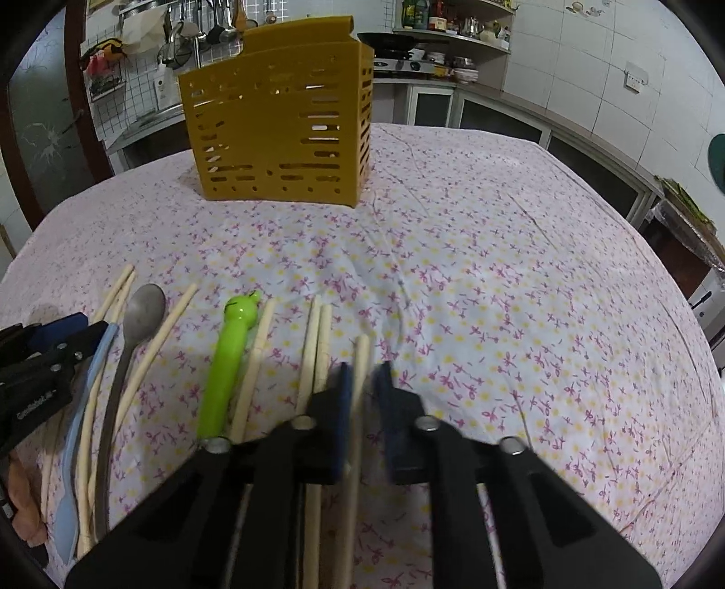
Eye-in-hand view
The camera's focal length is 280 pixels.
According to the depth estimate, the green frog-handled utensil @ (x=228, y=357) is 0.12 m from the camera.
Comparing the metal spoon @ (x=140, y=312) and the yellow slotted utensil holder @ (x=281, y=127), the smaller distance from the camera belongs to the metal spoon.
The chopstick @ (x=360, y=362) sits 0.13 m from the camera.
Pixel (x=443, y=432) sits 0.07 m from the camera.
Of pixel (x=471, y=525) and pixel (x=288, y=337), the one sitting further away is pixel (x=288, y=337).
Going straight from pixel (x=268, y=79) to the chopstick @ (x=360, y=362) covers 0.19 m.
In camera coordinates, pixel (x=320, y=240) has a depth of 0.19 m.
